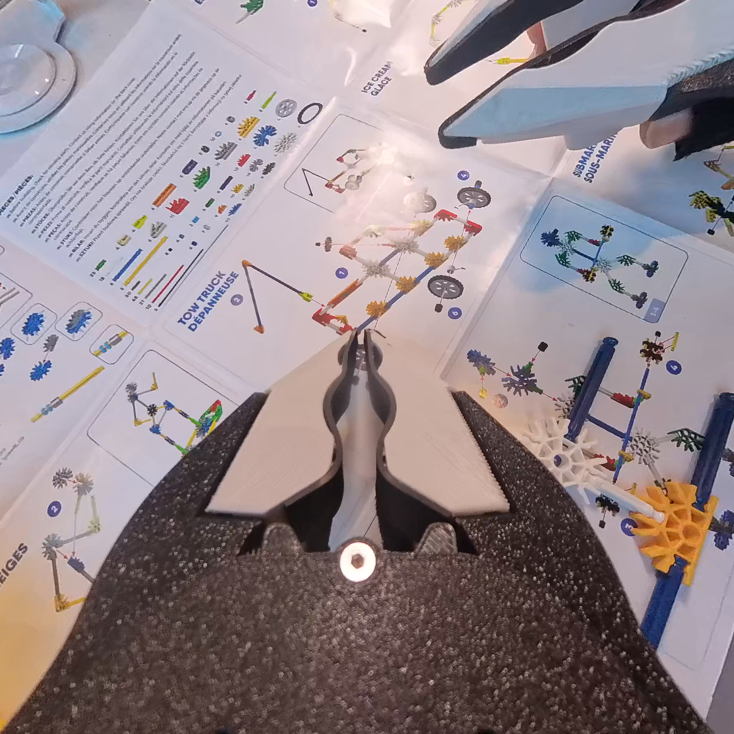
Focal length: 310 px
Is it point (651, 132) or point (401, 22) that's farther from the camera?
point (401, 22)

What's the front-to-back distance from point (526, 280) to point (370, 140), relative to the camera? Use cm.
roughly 2.8 cm

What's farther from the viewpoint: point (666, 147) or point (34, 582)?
point (666, 147)

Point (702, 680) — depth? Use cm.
roughly 11.6 cm

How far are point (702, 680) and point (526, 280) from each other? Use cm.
roughly 17.5 cm

